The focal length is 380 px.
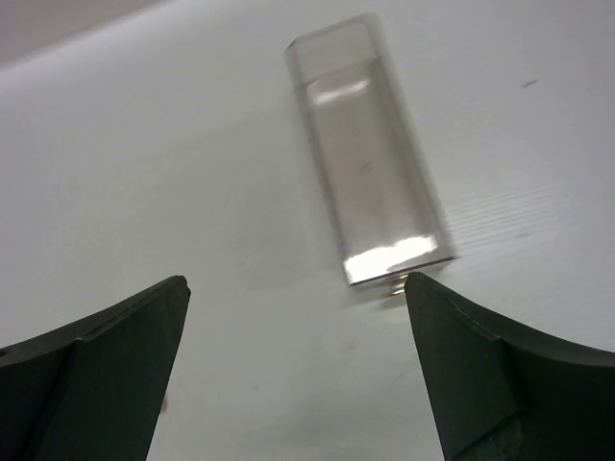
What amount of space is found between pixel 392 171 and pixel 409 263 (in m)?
0.089

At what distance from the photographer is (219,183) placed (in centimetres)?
39.5

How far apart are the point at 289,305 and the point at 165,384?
0.751ft

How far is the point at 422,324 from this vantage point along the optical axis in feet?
0.419

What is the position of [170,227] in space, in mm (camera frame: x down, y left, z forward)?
(-6, 145, 396)

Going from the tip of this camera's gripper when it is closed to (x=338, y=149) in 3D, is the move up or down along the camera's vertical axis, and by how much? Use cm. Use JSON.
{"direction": "up", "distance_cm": 10.2}

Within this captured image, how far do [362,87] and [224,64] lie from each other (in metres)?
0.161

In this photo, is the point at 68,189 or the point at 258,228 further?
the point at 68,189

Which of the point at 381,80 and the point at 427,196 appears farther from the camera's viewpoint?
the point at 381,80

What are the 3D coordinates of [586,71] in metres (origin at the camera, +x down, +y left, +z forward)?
(-0.148, -0.254, 0.344)

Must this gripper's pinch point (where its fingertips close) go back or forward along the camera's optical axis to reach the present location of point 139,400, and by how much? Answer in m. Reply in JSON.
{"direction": "back", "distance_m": 0.042}

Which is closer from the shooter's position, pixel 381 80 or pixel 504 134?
pixel 504 134

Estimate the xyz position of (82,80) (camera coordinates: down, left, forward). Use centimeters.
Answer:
(-18.9, 28.0, 46.2)

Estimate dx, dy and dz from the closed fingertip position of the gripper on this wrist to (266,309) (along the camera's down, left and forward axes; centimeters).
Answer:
(5.3, 3.5, 20.8)

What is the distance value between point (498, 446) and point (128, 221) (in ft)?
1.343

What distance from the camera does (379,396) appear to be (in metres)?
0.321

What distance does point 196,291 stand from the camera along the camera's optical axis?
14.77 inches

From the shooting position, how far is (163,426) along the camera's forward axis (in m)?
0.352

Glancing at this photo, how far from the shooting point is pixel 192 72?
43.2cm

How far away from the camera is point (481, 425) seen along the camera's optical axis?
8.4cm

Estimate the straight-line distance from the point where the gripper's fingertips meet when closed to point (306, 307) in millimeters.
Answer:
207

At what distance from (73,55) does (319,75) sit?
32.3 cm

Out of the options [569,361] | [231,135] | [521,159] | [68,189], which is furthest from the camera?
[68,189]

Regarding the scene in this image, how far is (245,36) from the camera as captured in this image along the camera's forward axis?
42.8cm

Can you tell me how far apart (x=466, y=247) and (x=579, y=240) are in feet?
0.298

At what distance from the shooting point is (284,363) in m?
0.343

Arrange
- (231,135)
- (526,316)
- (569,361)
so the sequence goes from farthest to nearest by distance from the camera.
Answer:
(231,135) > (526,316) > (569,361)
